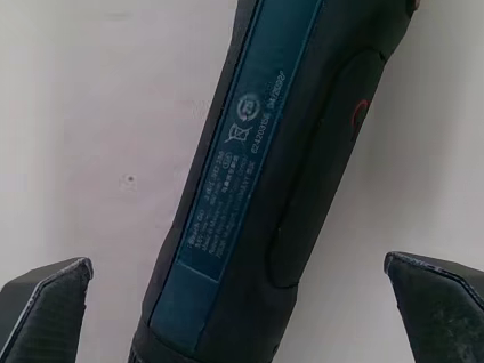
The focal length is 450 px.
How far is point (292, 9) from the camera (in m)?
0.095
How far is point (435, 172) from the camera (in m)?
0.122
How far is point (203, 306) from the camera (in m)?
0.113
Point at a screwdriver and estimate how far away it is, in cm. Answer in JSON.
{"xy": [315, 40], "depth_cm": 9.5}
